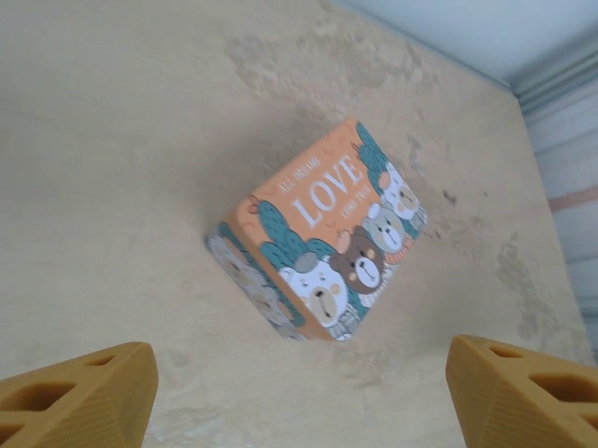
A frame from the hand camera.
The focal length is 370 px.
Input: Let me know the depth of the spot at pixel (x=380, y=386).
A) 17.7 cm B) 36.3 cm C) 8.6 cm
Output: B)
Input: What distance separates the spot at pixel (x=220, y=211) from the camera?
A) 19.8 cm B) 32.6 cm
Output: B)
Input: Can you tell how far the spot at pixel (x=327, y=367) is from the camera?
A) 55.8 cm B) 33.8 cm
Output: B)
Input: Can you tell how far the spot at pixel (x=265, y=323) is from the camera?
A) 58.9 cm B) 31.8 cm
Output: B)
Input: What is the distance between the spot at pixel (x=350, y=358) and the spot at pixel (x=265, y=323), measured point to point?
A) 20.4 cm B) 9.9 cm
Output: B)
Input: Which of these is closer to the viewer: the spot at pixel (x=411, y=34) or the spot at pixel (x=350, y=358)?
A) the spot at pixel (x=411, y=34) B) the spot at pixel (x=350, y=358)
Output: B)
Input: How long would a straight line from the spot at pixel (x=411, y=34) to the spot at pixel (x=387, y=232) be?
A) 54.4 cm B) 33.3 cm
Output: A)
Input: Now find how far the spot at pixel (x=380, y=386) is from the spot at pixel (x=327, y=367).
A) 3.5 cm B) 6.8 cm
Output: B)
